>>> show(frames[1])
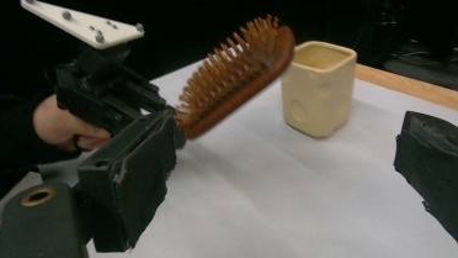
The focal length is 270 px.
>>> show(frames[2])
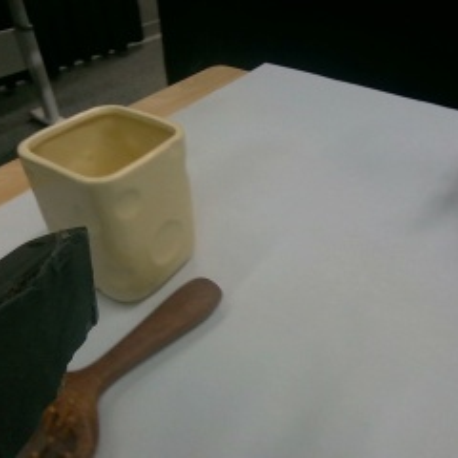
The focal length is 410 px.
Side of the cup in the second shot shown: left.
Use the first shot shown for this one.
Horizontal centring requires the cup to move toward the left.
